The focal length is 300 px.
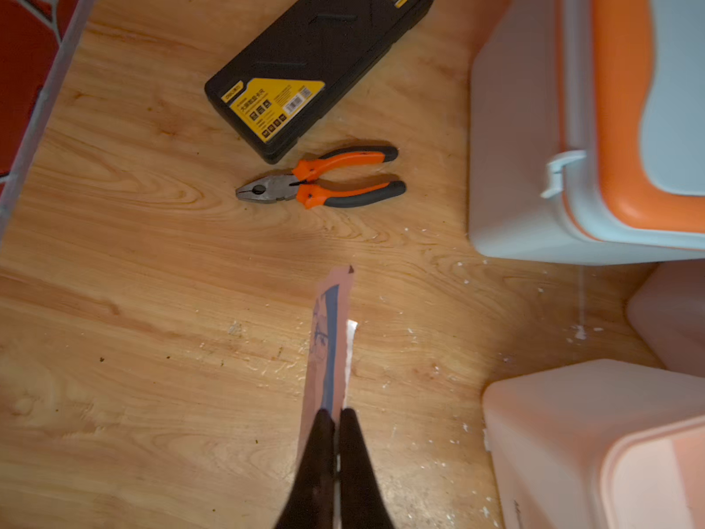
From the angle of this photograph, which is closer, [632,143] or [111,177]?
[632,143]

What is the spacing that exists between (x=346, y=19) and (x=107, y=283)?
12.97 inches

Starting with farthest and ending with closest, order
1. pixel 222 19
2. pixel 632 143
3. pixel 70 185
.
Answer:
pixel 222 19 → pixel 70 185 → pixel 632 143

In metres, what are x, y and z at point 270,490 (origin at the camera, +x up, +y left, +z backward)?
(-0.187, 0.073, -0.264)

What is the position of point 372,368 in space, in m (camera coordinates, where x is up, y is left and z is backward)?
(-0.092, -0.018, -0.286)

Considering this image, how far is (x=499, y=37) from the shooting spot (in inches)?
10.64

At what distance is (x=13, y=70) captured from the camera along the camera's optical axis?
0.878 ft

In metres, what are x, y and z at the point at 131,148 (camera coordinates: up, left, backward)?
(0.105, 0.214, -0.272)

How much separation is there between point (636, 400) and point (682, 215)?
11.9 centimetres

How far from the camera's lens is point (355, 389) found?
28.2 cm

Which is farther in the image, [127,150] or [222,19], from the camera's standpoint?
[222,19]

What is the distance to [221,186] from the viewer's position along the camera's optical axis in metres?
0.281

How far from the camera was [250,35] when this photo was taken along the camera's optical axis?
0.984 ft

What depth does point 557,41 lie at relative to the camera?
19.6 centimetres

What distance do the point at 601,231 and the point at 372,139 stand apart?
0.207m

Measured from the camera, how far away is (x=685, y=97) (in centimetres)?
16.8

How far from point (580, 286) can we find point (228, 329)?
0.358 m

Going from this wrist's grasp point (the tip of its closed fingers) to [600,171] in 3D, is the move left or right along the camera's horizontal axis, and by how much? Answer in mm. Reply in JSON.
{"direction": "right", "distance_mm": 139}

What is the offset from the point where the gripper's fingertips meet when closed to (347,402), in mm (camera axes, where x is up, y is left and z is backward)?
(-72, 0, -183)

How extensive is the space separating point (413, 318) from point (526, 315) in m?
0.117

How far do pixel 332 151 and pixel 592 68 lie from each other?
0.193 m

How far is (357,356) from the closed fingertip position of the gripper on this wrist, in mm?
191

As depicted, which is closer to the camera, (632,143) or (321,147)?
(632,143)

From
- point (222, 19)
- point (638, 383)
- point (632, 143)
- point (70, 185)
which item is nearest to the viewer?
point (632, 143)

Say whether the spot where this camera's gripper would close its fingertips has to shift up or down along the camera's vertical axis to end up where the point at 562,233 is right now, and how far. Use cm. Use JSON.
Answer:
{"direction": "up", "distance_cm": 6.7}

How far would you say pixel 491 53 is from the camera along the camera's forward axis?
28.3cm

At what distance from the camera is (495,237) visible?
266 millimetres
